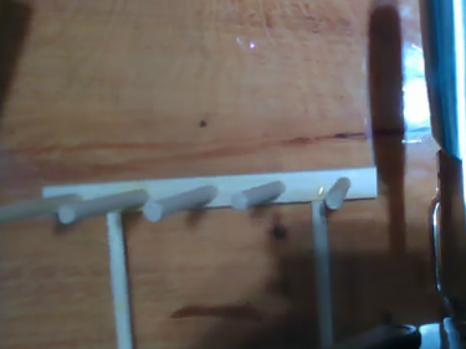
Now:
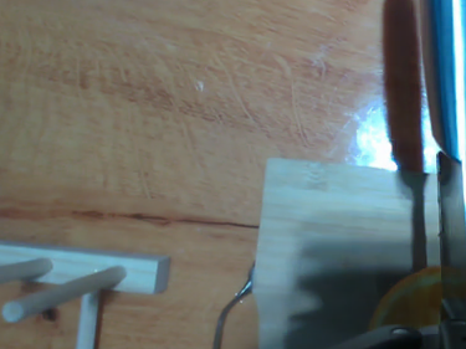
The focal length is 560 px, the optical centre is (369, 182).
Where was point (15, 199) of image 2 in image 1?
[229, 138]
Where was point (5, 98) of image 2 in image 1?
[201, 48]
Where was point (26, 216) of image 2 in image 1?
[242, 152]
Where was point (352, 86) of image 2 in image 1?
out of view
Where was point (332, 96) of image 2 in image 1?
out of view
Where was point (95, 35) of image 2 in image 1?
out of view
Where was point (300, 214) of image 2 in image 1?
out of view
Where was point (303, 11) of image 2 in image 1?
out of view
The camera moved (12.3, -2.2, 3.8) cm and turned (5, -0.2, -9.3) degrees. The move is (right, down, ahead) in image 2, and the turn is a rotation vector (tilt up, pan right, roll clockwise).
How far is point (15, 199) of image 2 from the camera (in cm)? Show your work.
Same point in image 1: (229, 138)
Lens distortion: small
With the camera's turn undone = (229, 138) rotated by (-5, 0.2, 9.3) degrees = (237, 165)
Parallax in x = 237 - 15 = 222 px
Pixels from centre = 237 - 369 = -132 px
Depth = (focal length · move right - pixels from centre · move ahead) / parallax = (560 · 12.3 - (-132) · 3.8) / 222 = (6888 - (-501.6)) / 222 = 7389.6 / 222 = 33.3 cm
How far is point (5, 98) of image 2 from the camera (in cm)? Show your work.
Same point in image 1: (201, 48)
Lens distortion: small
With the camera's turn undone = (201, 48) rotated by (-5, 0.2, 9.3) degrees = (226, 74)
Parallax in x = 226 - 5 = 221 px
Pixels from centre = 226 - 369 = -143 px
Depth = (focal length · move right - pixels from centre · move ahead) / parallax = (560 · 12.3 - (-143) · 3.8) / 221 = (6888 - (-543.4)) / 221 = 7431.4 / 221 = 33.6 cm
